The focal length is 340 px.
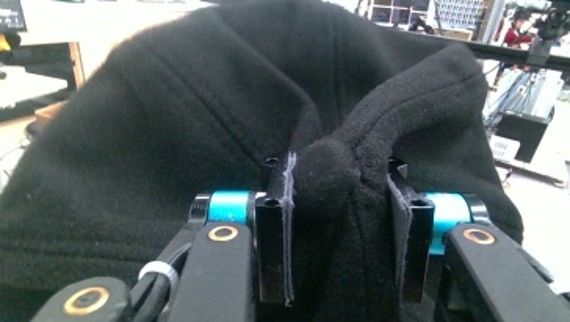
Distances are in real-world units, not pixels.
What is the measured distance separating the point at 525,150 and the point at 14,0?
339.4cm

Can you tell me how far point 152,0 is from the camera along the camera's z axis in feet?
10.343

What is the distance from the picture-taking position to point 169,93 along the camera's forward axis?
0.505ft

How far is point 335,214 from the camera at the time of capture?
0.326ft

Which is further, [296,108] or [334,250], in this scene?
[296,108]

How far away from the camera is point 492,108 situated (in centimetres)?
288.5

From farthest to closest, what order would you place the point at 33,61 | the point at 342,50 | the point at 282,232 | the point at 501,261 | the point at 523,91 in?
the point at 523,91 → the point at 33,61 → the point at 342,50 → the point at 282,232 → the point at 501,261

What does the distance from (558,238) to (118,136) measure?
2520 mm

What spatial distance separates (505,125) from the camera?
2.709 m

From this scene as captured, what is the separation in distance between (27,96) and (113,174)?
145.7cm

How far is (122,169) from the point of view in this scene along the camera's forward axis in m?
0.157

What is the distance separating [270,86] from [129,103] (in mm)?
66

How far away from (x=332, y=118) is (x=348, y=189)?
0.081 meters

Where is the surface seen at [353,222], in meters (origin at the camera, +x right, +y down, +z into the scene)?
(0.020, 0.018, 0.096)

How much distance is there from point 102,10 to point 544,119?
3421 mm

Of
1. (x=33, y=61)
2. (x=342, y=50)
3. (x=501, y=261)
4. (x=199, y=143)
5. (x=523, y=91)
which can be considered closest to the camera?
(x=501, y=261)

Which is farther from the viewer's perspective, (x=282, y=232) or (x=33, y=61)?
(x=33, y=61)

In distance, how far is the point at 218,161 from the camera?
15.5 cm

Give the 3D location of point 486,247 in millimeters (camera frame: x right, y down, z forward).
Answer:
(40, 17, 66)

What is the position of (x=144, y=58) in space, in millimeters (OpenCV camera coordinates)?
(-64, -47, 159)

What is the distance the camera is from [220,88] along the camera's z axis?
0.525 ft

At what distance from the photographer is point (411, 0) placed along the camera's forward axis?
8.805 ft

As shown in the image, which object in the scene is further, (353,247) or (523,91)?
(523,91)
